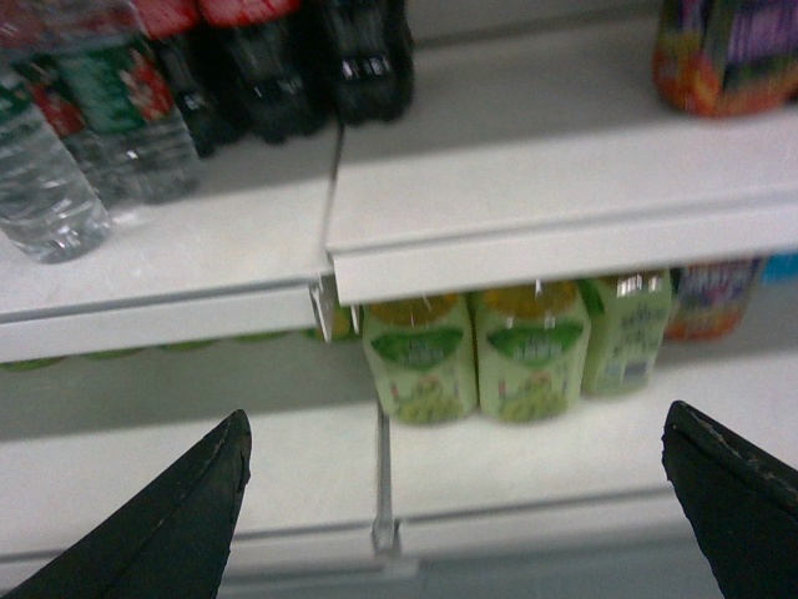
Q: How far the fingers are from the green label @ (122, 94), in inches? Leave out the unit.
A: 14
